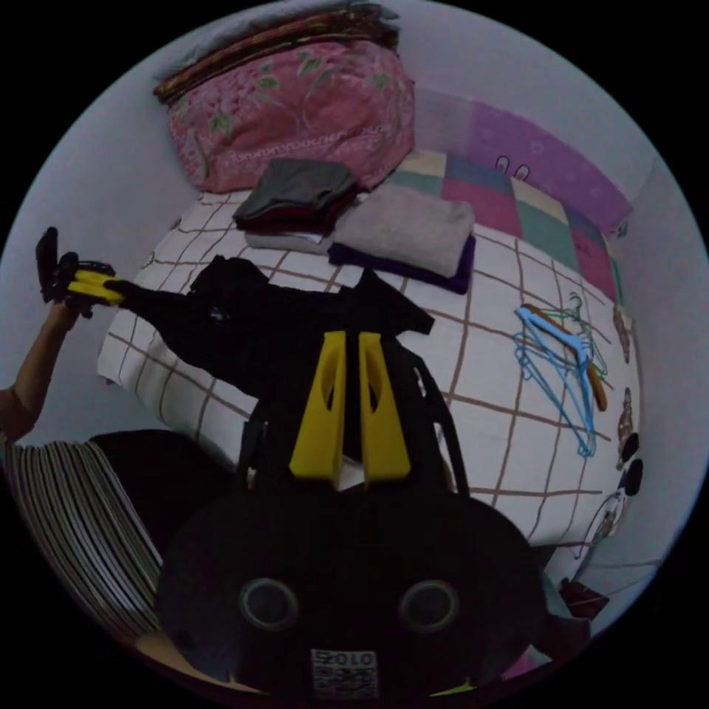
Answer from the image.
1. Nearer to camera: the spot at [439, 183], or the spot at [435, 224]? Use a full sentence.
Of the spot at [439, 183] and the spot at [435, 224], the shallower in depth is the spot at [435, 224].
2. The spot at [415, 199] is how far from the camera in cm? Use a full sentence.
The camera depth at the spot at [415, 199] is 44.9 centimeters.
3. More than 30 centimeters between the camera and the spot at [398, 214]? Yes or no?
Yes
4. How far off is the spot at [431, 303] from whoever took this picture in cm? Use a full sentence.
The depth of the spot at [431, 303] is 48.9 centimeters.
5. Need depth of the spot at [253, 281] from the camera. Use cm. Use a full sentence.
Relative to the camera, the spot at [253, 281] sits at a depth of 50.6 centimeters.
6. What's the distance from my viewpoint to the spot at [539, 324] in cm? Use a full sentence.
The distance between the lens and the spot at [539, 324] is 43.4 centimeters.
